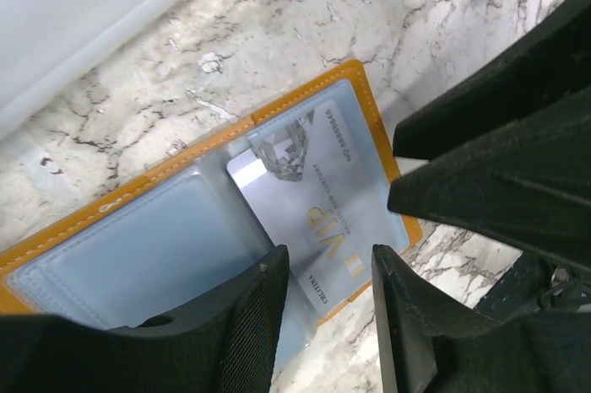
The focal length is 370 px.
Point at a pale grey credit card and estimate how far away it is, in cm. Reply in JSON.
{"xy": [306, 183], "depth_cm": 15.5}
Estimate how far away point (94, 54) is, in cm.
8.9
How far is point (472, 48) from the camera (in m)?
0.21
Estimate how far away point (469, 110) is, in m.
0.14
